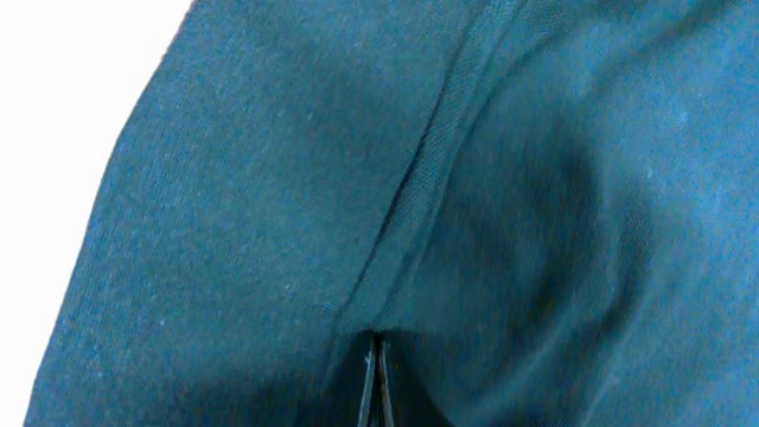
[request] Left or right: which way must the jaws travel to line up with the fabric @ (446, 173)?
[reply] Hmm, right.
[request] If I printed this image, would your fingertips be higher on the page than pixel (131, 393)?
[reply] Yes.
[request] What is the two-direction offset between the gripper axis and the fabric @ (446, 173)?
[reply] Go 20 mm right and 33 mm up.
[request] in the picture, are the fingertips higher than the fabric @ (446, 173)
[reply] No.
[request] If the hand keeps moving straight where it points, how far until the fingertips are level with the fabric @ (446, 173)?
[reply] Something like 36 mm.
